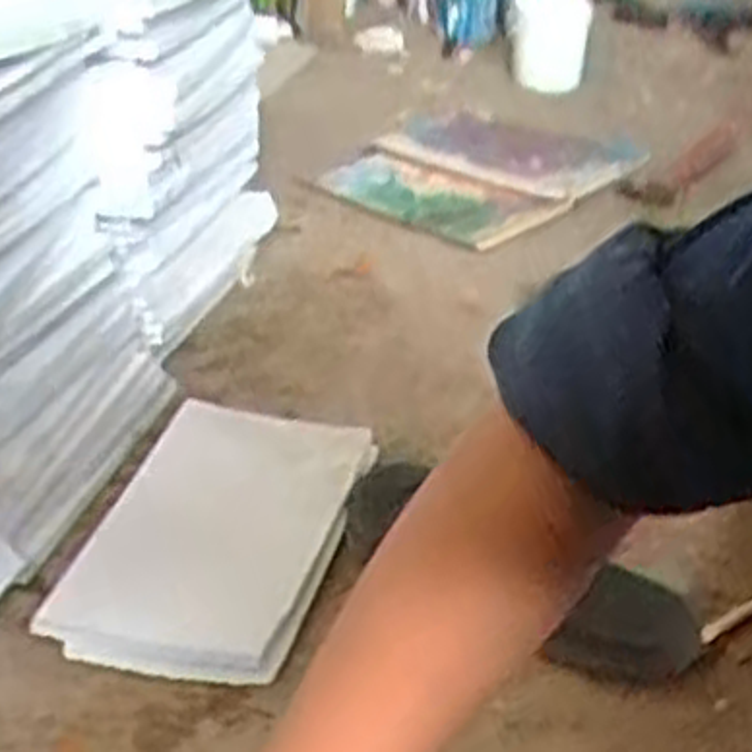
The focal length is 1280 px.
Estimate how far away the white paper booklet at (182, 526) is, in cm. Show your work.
Edges: (32, 633), (370, 431)
True size ≈ 28.1 cm
Apparent size = √((370 − 32)² + (633 − 431)²) = 394 px
Depth = focal length × true size ÷ apparent size = 1280 × 28.1 ÷ 394 = 91.3 cm
